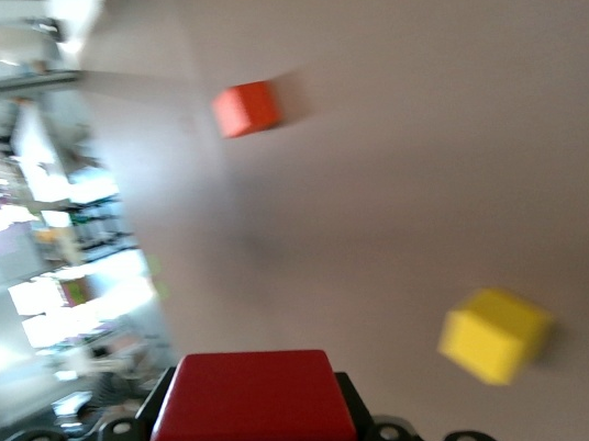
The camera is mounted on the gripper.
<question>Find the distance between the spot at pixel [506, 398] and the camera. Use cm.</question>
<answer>37.3 centimeters</answer>
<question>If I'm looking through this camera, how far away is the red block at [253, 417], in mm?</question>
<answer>112 millimeters</answer>
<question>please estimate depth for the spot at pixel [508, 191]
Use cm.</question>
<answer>31.6 centimeters</answer>
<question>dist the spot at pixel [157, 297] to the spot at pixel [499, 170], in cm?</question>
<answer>113.8 centimeters</answer>
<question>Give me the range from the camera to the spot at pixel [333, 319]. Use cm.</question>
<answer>55.0 centimeters</answer>
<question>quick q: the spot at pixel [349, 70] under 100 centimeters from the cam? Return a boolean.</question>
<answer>True</answer>
